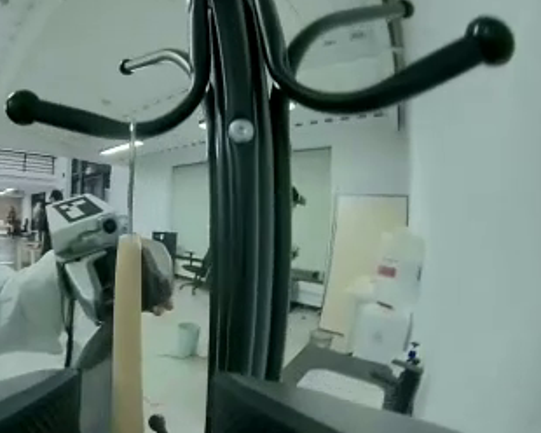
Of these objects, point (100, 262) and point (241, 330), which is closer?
point (241, 330)

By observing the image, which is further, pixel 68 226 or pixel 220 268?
pixel 68 226

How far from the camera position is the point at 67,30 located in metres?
1.58

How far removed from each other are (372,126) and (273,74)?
4.49m

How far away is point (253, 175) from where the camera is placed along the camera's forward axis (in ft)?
0.47

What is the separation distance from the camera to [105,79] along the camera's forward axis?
2506mm

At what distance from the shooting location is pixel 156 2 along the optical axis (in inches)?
63.98

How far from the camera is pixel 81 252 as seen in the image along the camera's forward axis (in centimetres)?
23.2

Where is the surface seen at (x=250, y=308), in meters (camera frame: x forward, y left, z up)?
(0.145, 0.009, -0.051)

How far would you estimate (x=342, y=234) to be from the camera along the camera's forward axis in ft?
13.35

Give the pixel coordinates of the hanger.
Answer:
(128, 395)

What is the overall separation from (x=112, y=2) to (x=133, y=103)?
194.6cm

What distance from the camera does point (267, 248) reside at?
0.486ft

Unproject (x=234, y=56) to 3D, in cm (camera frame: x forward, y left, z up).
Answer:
(13.8, 1.4, 8.8)

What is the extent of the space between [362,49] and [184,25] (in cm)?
157.5

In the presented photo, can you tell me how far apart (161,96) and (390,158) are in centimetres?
327.4

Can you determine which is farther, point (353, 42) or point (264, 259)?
point (353, 42)

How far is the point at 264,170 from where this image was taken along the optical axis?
14.6 centimetres
